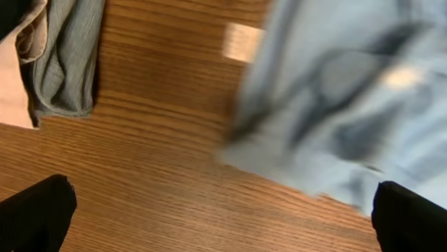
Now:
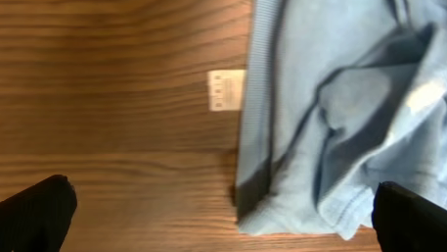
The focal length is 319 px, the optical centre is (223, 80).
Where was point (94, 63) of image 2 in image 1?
[216, 37]
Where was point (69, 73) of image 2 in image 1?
[195, 40]
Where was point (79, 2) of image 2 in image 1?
out of view
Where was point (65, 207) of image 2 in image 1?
on the gripper
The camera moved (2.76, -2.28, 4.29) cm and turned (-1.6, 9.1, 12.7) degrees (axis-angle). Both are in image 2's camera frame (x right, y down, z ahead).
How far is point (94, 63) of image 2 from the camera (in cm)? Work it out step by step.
Same point in image 1: (216, 37)
Lens distortion: small
Corrected for the turn = (216, 37) rotated by (1.6, -9.1, -12.7) degrees = (154, 35)
Parallax in x = 154 − 94 = 60 px
Pixels from centre = 154 − 223 = -69 px
Depth = (focal length × move right − pixels from centre × move ahead) / parallax = (319 × 2.76 − (-69) × 4.29) / 60 = (880.44 − (-296.01)) / 60 = 1176.45 / 60 = 19.6 cm
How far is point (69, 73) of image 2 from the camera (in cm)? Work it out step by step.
Same point in image 1: (195, 40)
Lens distortion: small
Corrected for the turn = (195, 40) rotated by (1.6, -9.1, -12.7) degrees = (133, 43)
Parallax in x = 133 − 69 = 64 px
Pixels from centre = 133 − 223 = -90 px
Depth = (focal length × move right − pixels from centre × move ahead) / parallax = (319 × 2.76 − (-90) × 4.29) / 64 = (880.44 − (-386.1)) / 64 = 1266.54 / 64 = 19.8 cm
